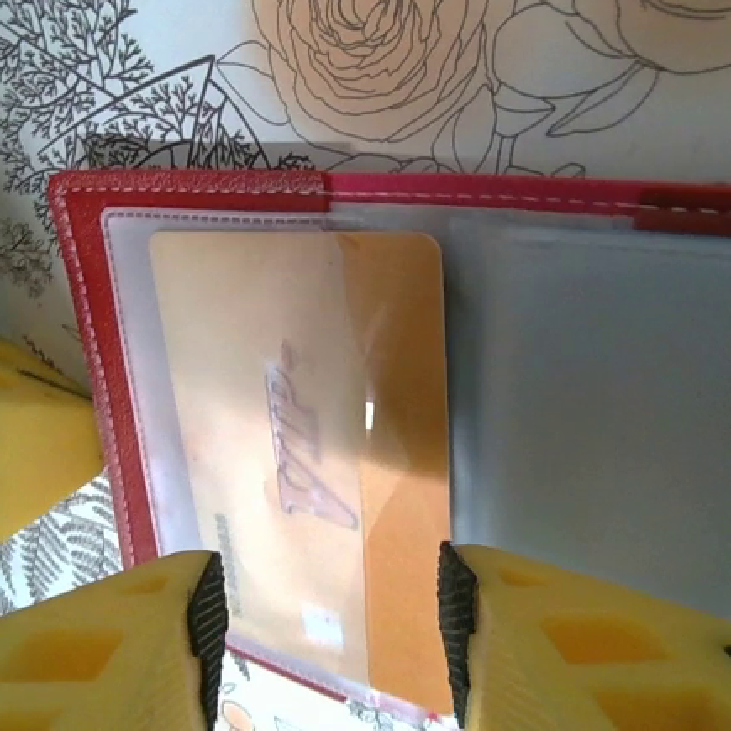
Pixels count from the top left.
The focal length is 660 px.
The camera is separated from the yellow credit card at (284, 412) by 11 centimetres.
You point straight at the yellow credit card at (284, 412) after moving 1 centimetre to the left and 1 centimetre up.
